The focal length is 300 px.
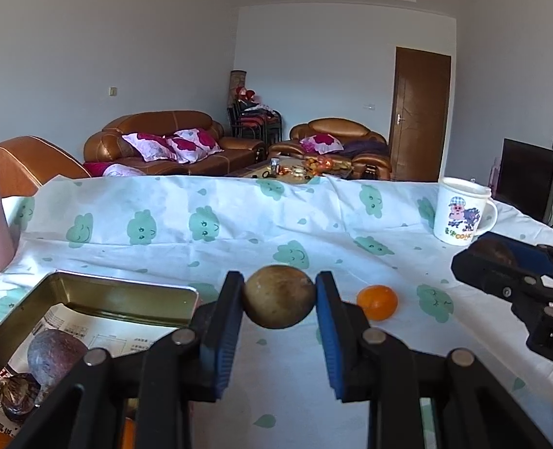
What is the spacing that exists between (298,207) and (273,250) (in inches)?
3.81

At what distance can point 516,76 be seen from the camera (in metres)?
1.778

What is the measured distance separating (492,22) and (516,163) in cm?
196.6

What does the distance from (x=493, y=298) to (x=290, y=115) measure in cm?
452.4

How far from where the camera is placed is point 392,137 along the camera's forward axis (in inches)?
160.73

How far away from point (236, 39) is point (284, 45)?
88.8 centimetres

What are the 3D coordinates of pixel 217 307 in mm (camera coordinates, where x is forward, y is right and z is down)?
(94, -19, 28)

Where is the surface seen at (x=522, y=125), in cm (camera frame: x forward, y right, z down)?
(178.9, 212.7, -80.8)

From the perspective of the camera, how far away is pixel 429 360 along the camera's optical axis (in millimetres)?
72

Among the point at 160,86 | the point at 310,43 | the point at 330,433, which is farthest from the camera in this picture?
the point at 310,43

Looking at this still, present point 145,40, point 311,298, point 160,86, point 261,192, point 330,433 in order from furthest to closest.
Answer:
point 160,86
point 145,40
point 261,192
point 330,433
point 311,298

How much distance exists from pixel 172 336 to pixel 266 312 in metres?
0.037

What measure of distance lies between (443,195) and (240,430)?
1.446 feet

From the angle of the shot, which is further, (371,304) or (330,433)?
(371,304)

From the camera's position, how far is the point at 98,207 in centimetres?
38.4

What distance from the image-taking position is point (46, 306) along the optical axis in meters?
0.201

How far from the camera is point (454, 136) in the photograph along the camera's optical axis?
3.644 m

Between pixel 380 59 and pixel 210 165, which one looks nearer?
pixel 210 165

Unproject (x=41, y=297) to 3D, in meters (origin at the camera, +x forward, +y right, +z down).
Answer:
(0.193, -0.205, 0.068)

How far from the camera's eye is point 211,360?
0.242 feet

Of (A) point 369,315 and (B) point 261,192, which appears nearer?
(A) point 369,315

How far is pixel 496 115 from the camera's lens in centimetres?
229.2

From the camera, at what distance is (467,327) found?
0.241m
